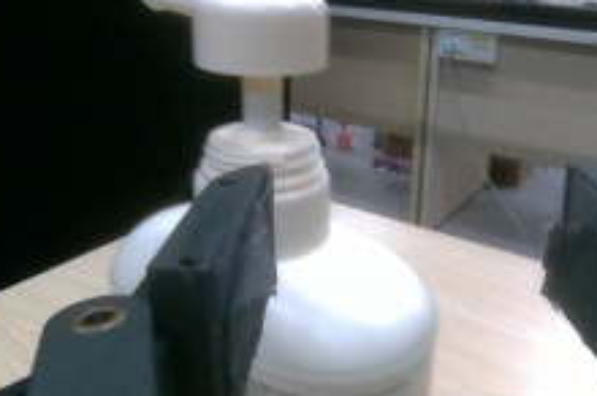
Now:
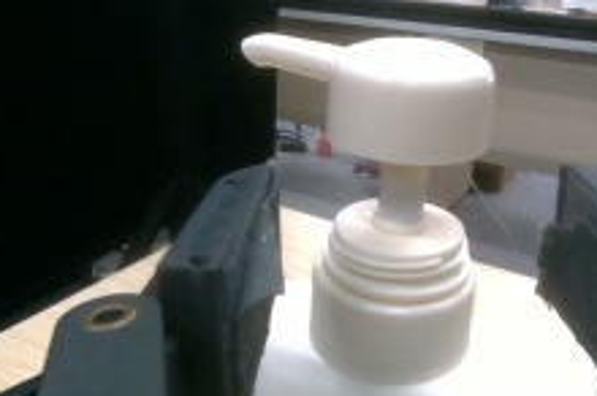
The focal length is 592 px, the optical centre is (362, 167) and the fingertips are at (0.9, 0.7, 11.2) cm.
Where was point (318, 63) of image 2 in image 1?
[188, 0]
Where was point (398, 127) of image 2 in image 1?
[246, 44]
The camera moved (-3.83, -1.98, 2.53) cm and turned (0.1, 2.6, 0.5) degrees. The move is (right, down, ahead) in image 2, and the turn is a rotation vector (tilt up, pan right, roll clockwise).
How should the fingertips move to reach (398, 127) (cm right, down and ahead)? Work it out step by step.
In image 1: (246, 44)
Lens distortion: small
Corrected for the turn = (246, 44) rotated by (-0.1, -2.6, -0.5) degrees = (217, 45)
Disparity in x = 217 - 398 = -181 px
Pixels from centre = 217 - 362 = -145 px
Depth = (focal length * move right - pixels from centre * move ahead) / disparity = (592 * (-3.83) - (-145) * 2.53) / (-181) = (-2267.36 - (-366.85)) / (-181) = -1900.51 / (-181) = 10.5 cm
Right of the camera = (x - centre x) * depth / focal length = (398 - 362) * 10.5 / 592 = 0.6 cm
Down from the camera = (y - centre y) * depth / focal length = (127 - 167) * 10.5 / 592 = -0.7 cm
Offset = (right, down, depth) - fingertips = (0.6, -0.7, 10.5) - (0.9, 0.7, 11.2) = (-0.3, -1.4, -0.7) cm
Between the fingers? maybe
